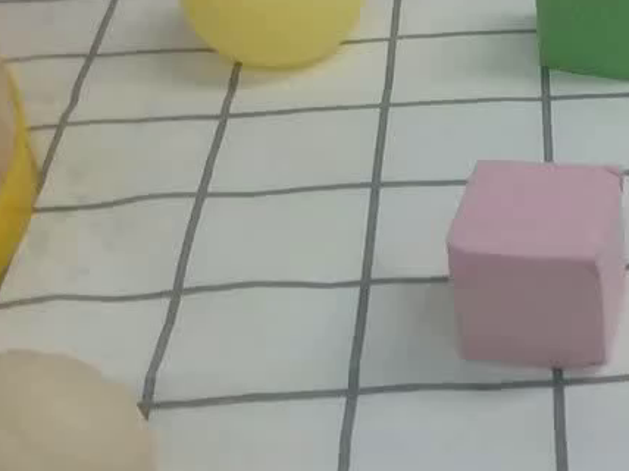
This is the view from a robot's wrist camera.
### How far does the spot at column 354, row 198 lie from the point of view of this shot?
Around 36.9 cm

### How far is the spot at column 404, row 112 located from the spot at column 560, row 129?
Around 4.8 cm

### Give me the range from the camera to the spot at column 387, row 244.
Around 35.1 cm

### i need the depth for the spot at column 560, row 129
Around 37.8 cm

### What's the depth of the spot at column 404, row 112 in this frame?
Around 39.8 cm

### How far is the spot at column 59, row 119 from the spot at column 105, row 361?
Around 11.5 cm

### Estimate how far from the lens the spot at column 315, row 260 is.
Around 35.1 cm

